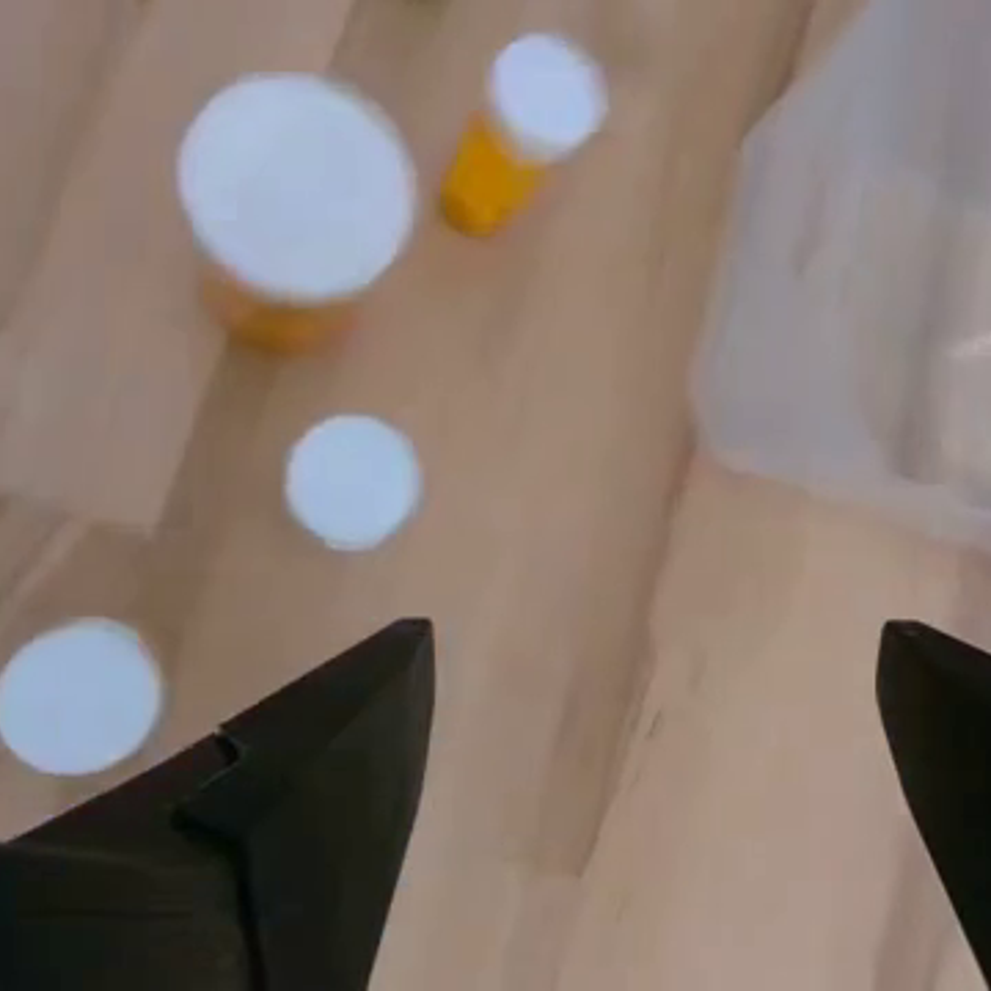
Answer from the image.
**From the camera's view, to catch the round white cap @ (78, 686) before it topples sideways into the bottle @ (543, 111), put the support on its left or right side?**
Right

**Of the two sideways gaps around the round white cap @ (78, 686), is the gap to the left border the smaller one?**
Yes

